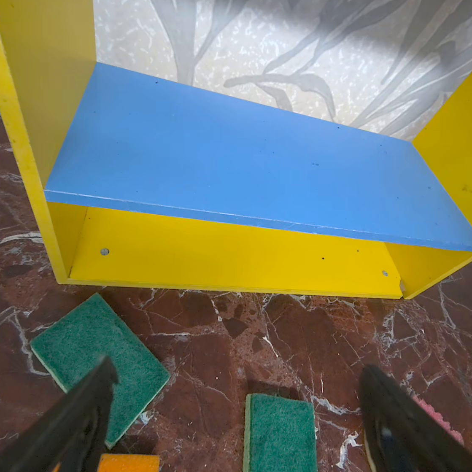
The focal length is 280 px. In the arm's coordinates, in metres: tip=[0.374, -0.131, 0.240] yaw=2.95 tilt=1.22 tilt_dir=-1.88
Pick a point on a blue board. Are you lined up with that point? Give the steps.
Blue board: pixel (248, 165)
Going straight down, the gripper lands at: (156, 454)
Error right in the picture ≈ 0.045 m
Error up in the picture ≈ 0.225 m
Picture right, in the arm's axes = (cos(yaw), sin(yaw)) = (cos(2.95), sin(2.95)) = (-0.982, 0.190)
Picture up, in the arm's axes = (-sin(yaw), cos(yaw)) = (-0.190, -0.982)
Move = error right * picture right + error up * picture up = 0.045 * (-0.982, 0.190) + 0.225 * (-0.190, -0.982) = (-0.087, -0.212) m
Target = tip + move = (0.374, -0.131) + (-0.087, -0.212) = (0.287, -0.343) m
Length of the move = sqrt((-0.087)^2 + (-0.212)^2) = 0.229 m
Lined up (within 0.02 m)? 0.229 >= 0.02, so no
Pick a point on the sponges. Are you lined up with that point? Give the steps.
Sponges: pixel (87, 341)
Going straight down, the gripper lands at: (156, 454)
Error right in the picture ≈ -0.081 m
Error up in the picture ≈ 0.082 m
Picture right, in the arm's axes = (cos(yaw), sin(yaw)) = (cos(2.95), sin(2.95)) = (-0.982, 0.190)
Picture up, in the arm's axes = (-sin(yaw), cos(yaw)) = (-0.190, -0.982)
Move = error right * picture right + error up * picture up = -0.081 * (-0.982, 0.190) + 0.082 * (-0.190, -0.982) = (0.064, -0.096) m
Target = tip + move = (0.374, -0.131) + (0.064, -0.096) = (0.438, -0.227) m
Length of the move = sqrt(0.064^2 + (-0.096)^2) = 0.115 m
Lined up (within 0.02 m)? 0.115 >= 0.02, so no
